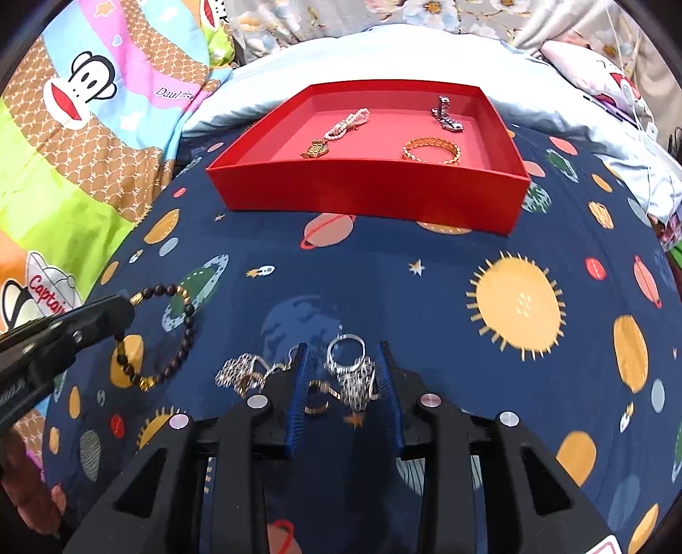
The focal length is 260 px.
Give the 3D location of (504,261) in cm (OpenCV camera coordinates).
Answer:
(10.6, -1.7, 14.9)

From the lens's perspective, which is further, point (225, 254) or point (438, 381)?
point (225, 254)

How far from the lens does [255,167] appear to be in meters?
0.17

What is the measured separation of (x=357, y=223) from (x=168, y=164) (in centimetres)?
39.8

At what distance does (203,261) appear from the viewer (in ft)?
0.64

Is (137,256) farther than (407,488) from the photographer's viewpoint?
Yes

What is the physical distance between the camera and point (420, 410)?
0.07m

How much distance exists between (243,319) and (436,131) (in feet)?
0.92

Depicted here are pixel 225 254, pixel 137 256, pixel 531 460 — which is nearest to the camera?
pixel 531 460

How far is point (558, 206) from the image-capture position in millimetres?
168

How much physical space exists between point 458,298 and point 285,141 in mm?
269

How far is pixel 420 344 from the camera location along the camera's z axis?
132 mm

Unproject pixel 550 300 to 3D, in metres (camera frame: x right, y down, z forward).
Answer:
(0.131, 0.009, 0.128)

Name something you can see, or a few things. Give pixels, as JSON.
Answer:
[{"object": "dark bead bracelet", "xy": [171, 337]}]

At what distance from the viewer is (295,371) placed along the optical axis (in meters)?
0.10

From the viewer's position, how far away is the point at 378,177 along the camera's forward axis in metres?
0.15

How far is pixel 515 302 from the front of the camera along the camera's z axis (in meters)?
0.13

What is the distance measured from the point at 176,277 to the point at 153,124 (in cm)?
42.8
